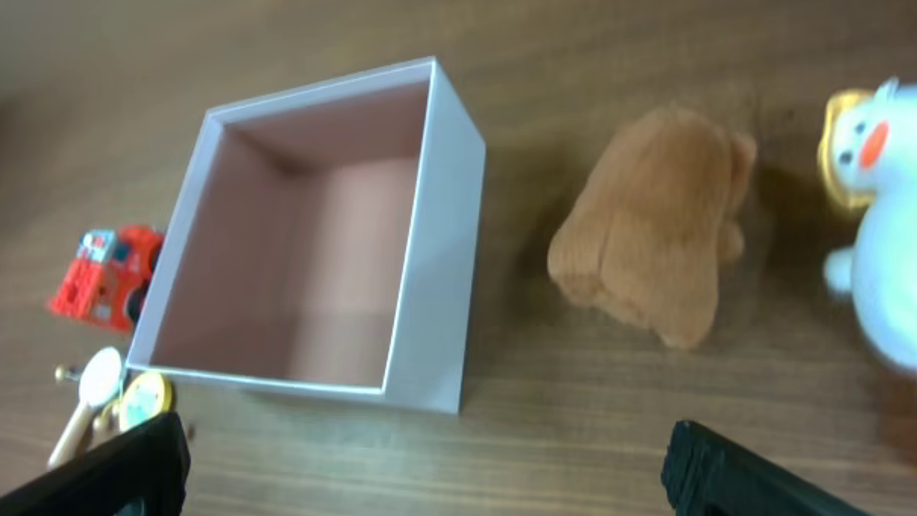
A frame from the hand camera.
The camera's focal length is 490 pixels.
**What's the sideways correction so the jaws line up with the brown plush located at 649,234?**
right by 0.091 meters

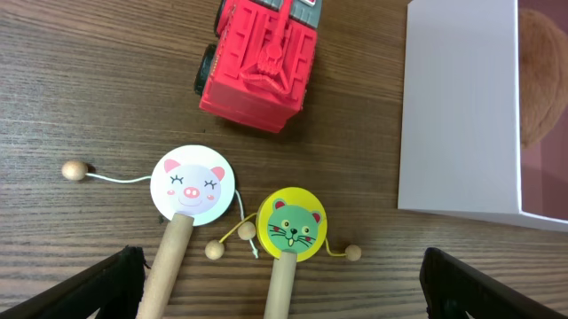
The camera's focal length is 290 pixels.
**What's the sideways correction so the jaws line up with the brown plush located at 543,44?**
right by 0.167 meters

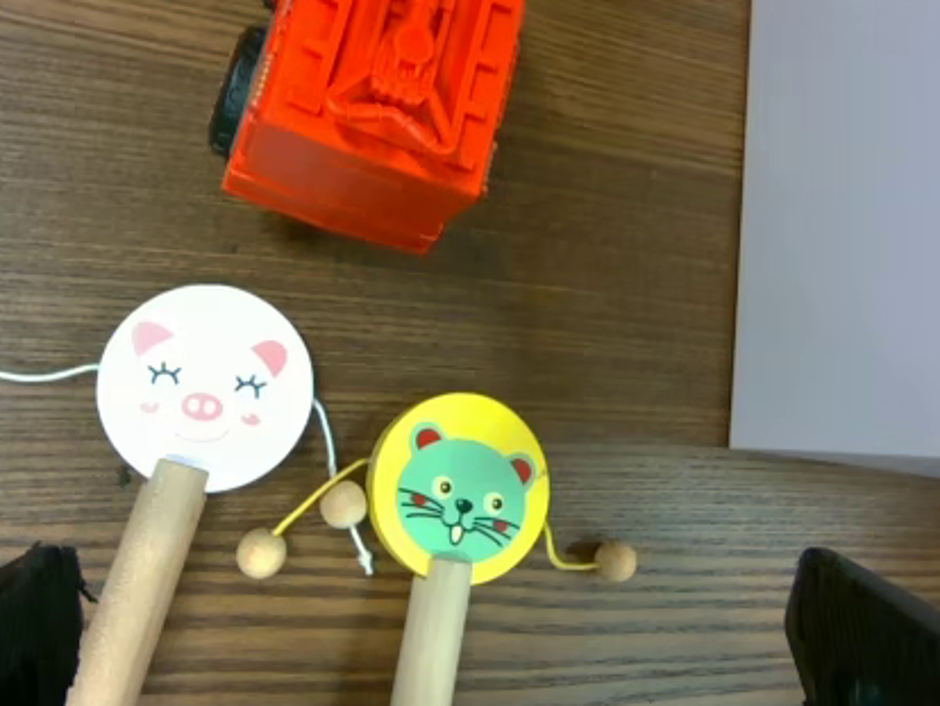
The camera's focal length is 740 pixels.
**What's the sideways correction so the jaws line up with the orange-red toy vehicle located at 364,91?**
left by 0.013 meters

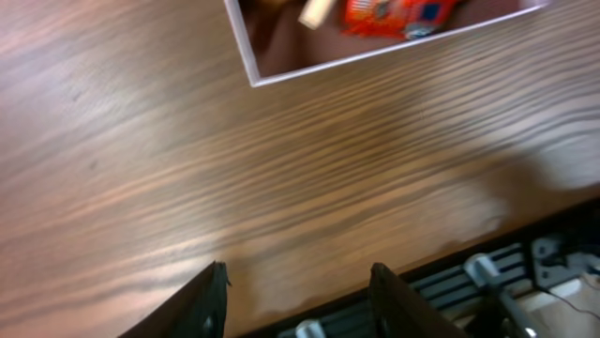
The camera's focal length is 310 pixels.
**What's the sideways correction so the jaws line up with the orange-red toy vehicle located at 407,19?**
right by 0.081 meters

